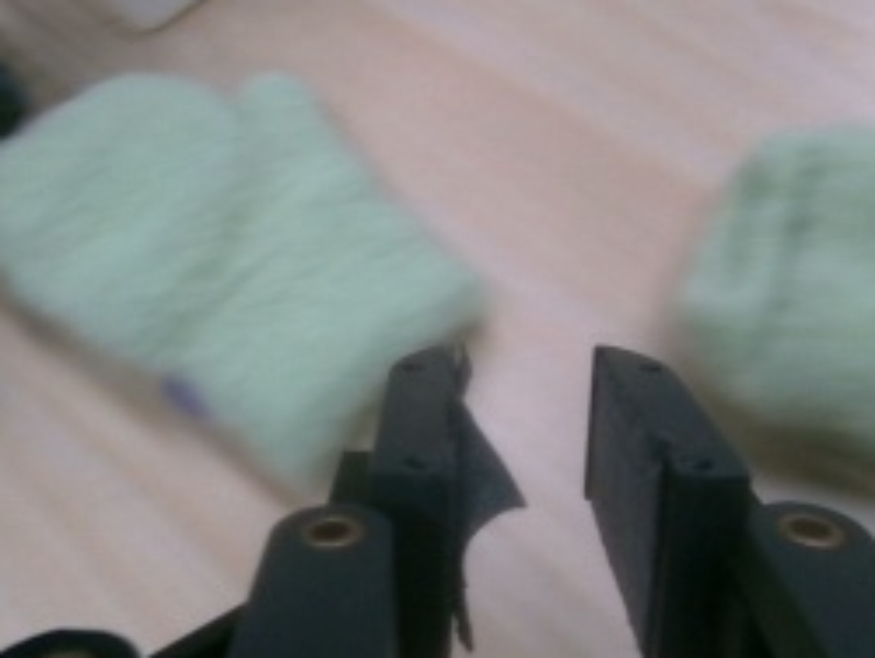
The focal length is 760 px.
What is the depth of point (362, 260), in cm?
16.4
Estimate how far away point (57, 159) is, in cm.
17.5
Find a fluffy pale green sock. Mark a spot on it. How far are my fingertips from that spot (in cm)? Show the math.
Where the fingertips would meet: pixel (513, 401), depth ≈ 11.2 cm
Fluffy pale green sock: pixel (190, 225), depth ≈ 16.7 cm
Forward = object depth - fingertip depth = 16.7 - 11.2 = 5.5 cm
Right of the fingertips ≈ -6.7 cm
Down from the fingertips ≈ -3.5 cm
Total distance = √(forward² + right² + down²) = √(5.5² + (-6.7)² + (-3.5)²) = 9.3 cm
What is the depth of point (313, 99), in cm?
19.9
